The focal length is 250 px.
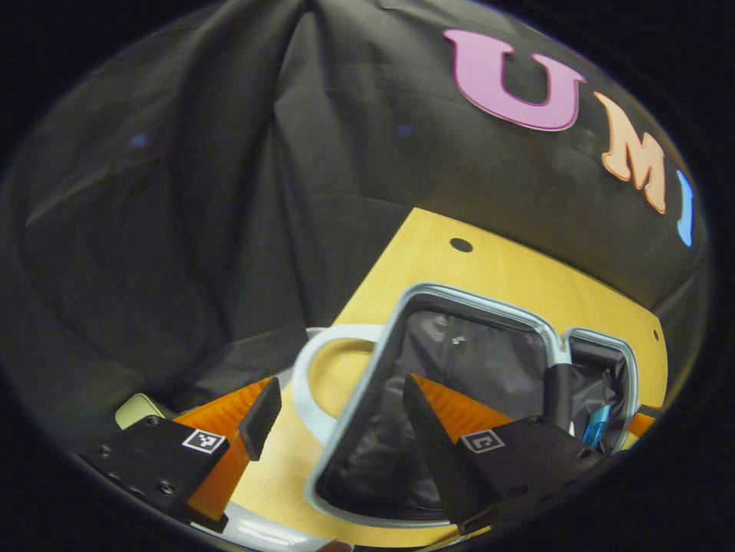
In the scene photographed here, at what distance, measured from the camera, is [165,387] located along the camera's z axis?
0.52 m

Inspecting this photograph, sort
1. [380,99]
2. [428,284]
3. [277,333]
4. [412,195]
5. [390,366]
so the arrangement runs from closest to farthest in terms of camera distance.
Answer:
1. [390,366]
2. [428,284]
3. [380,99]
4. [412,195]
5. [277,333]

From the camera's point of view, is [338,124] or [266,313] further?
[266,313]

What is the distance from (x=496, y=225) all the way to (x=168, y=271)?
2.715 feet

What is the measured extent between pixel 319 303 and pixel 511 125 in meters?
0.92

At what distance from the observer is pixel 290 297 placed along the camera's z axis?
0.80 m

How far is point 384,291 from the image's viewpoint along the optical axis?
1.228 ft

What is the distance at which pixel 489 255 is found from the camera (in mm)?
504

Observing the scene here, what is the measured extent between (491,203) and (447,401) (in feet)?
1.97

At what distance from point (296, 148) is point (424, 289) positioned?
0.55 metres

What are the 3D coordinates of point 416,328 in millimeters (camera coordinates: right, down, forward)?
(58, 69, 276)

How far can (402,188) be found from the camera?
62.8 centimetres

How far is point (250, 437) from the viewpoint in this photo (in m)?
0.07

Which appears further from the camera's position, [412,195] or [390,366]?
[412,195]

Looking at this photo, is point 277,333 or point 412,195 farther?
point 277,333

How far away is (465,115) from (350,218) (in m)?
0.47

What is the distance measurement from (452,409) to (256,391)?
0.10 m

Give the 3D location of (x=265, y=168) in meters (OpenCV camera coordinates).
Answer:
(-0.257, -0.321, 0.539)

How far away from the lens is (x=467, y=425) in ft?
0.24

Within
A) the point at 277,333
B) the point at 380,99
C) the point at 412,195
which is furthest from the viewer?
the point at 277,333

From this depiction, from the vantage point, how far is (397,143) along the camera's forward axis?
20.86 inches

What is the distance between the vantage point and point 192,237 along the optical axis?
0.45 m

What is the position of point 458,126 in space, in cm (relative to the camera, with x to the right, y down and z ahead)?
(22.0, -38.8, 43.9)
